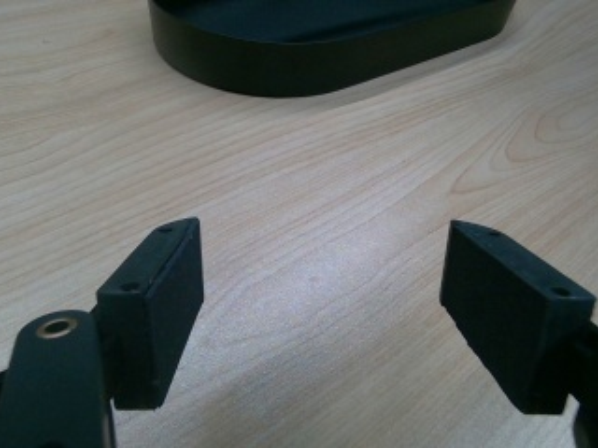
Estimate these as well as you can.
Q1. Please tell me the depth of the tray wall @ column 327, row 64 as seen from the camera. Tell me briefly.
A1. 220 millimeters or so.

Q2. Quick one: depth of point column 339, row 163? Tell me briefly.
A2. Depth: 193 millimeters.

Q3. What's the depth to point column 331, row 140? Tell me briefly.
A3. It's about 204 millimeters away.

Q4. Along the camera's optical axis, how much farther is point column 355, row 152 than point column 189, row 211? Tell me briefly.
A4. Point column 355, row 152 is 36 millimeters farther back.

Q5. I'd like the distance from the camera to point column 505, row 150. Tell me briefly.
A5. The camera is 214 millimeters from point column 505, row 150.

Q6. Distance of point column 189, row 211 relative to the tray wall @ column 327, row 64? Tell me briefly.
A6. Somewhere around 116 millimeters.

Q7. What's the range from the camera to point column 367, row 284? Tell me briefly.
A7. It's roughly 150 millimeters from the lens.

